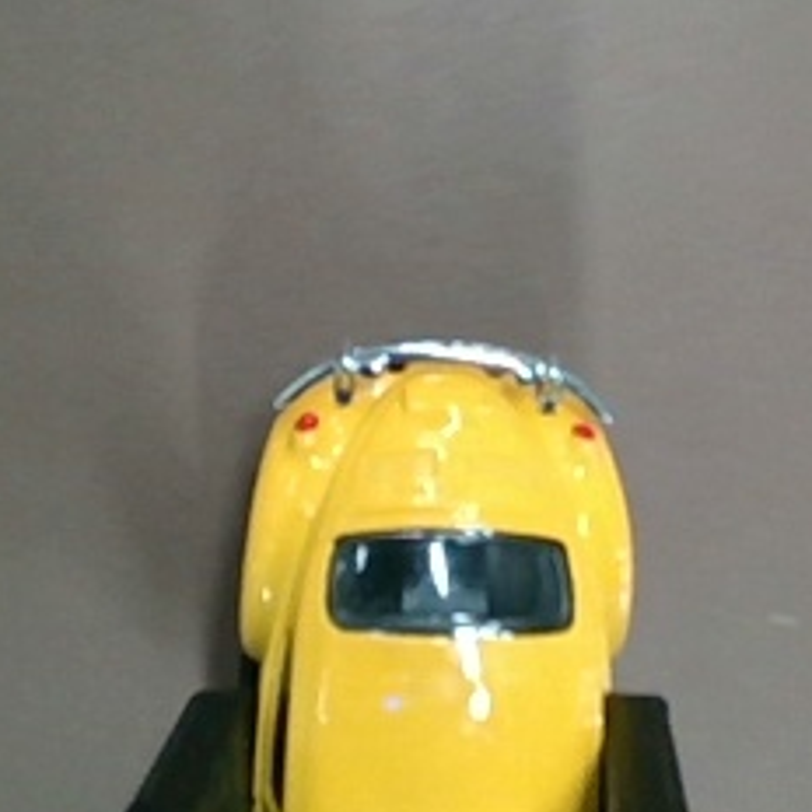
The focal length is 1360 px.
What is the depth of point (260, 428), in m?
0.18
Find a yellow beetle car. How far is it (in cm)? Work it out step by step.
Location: (439, 523)
Edge pixels: (256, 724), (599, 741)
Size in pixels = sqrt((599 - 256)**2 + (741 - 724)**2) = 343 px
Actual size ~ 3.8 cm
Distance = focal length * actual size / size in pixels = 1360 * 3.8 / 343 = 15.1 cm
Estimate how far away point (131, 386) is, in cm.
18.0
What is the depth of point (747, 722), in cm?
19.7
